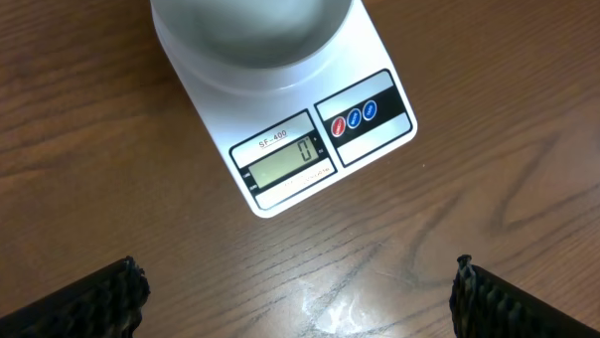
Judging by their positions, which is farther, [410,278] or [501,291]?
[410,278]

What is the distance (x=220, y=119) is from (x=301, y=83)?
66 mm

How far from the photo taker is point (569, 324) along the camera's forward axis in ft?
0.202

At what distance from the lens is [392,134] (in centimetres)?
26.1

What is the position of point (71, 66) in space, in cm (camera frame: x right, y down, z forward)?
(-17.4, -7.8, 24.4)

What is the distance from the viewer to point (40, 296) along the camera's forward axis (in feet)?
0.791

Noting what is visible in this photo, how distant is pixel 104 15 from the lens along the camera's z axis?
247 mm

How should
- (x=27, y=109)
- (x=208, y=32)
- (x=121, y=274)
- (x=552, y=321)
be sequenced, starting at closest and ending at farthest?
(x=552, y=321) < (x=121, y=274) < (x=208, y=32) < (x=27, y=109)

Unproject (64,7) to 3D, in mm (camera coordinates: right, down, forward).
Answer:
(-179, -123, 244)

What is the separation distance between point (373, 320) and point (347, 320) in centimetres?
2.3

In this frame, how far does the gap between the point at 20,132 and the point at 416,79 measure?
0.318 m

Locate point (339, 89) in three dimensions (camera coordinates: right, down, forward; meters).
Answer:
(0.030, -0.061, 0.250)

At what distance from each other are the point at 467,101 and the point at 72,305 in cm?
30.9

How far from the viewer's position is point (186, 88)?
0.765 ft

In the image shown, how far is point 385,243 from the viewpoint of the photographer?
0.908ft

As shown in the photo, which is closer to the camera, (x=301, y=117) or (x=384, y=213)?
(x=301, y=117)

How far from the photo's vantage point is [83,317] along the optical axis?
72 millimetres

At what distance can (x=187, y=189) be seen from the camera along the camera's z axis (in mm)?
255

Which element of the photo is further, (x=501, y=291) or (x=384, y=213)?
(x=384, y=213)

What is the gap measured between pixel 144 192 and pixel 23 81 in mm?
121

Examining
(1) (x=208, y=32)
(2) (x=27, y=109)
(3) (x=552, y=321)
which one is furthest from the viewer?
(2) (x=27, y=109)

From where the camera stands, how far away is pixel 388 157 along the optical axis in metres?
0.277

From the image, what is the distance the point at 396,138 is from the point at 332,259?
11.4cm
